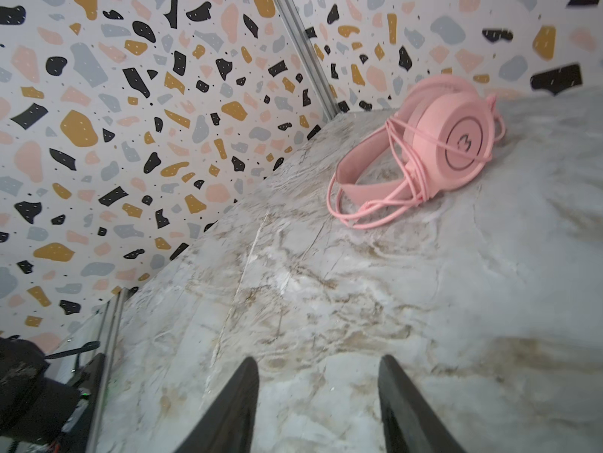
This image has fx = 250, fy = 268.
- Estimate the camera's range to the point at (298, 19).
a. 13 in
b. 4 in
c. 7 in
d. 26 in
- d
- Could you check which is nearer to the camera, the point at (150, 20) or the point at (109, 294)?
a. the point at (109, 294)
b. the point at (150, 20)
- b
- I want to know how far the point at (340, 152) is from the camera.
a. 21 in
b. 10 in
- a
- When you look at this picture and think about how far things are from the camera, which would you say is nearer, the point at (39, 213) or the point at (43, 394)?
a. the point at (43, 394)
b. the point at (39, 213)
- a
